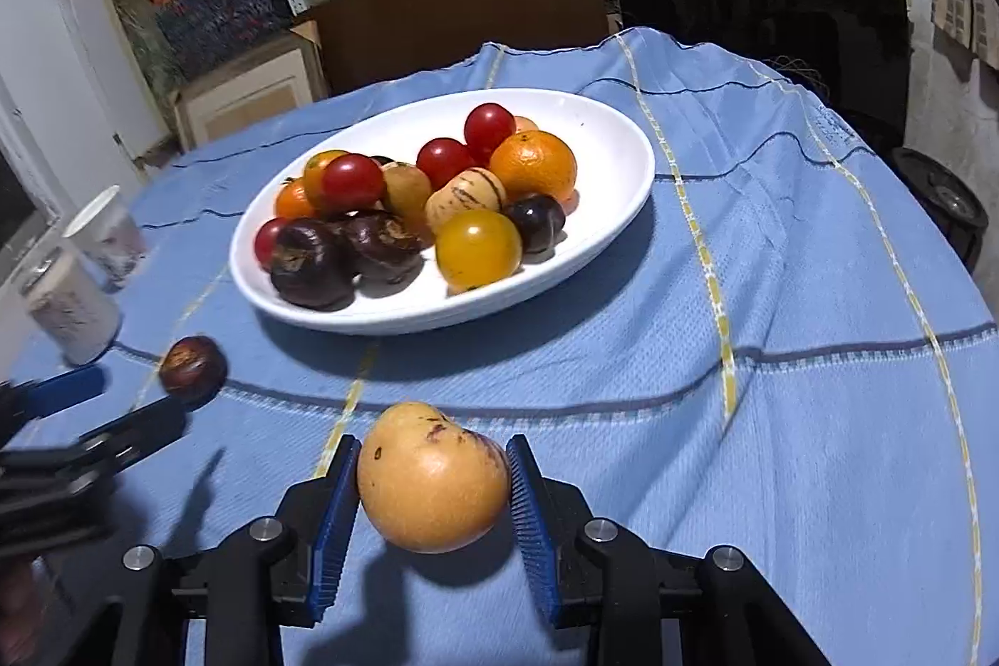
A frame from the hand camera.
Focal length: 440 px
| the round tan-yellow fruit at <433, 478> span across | 3.9 cm |
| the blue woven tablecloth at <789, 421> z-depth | 12.3 cm |
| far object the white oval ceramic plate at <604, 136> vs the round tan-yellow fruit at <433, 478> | The white oval ceramic plate |
